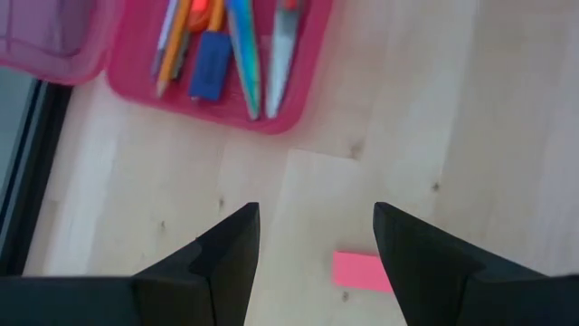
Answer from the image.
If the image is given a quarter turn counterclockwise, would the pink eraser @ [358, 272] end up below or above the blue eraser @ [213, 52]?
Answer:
Above
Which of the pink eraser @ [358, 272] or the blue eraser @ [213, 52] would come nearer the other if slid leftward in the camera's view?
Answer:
The pink eraser
